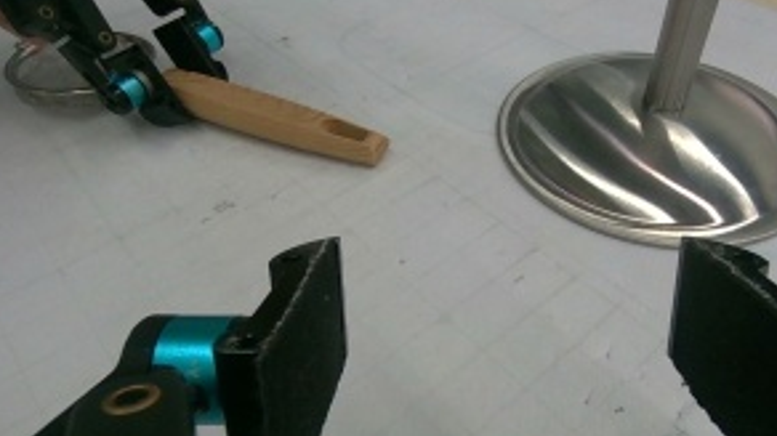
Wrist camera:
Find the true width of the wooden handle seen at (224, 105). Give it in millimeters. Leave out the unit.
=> 20
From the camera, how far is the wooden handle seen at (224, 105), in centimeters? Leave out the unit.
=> 26.8
